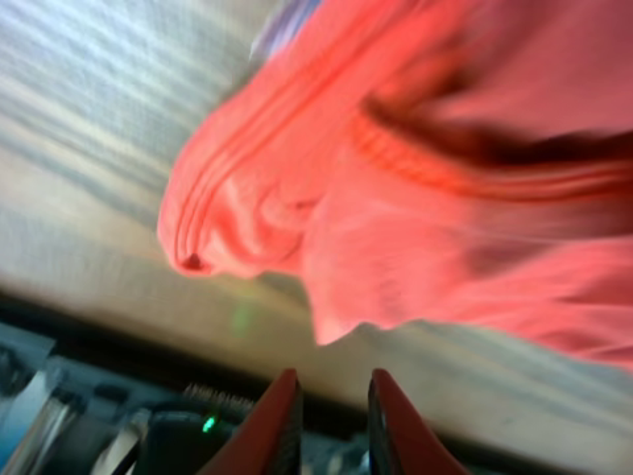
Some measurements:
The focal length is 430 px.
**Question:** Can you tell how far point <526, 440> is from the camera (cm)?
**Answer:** That's 30.1 cm.

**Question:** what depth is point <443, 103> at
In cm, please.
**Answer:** Point <443, 103> sits about 12.7 cm away.

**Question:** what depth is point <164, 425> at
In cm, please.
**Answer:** Maybe 27.8 cm.

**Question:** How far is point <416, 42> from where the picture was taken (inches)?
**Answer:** Estimated at 4.6 in.

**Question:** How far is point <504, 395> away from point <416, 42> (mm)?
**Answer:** I get 225 mm.

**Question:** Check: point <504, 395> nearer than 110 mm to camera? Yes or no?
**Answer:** No

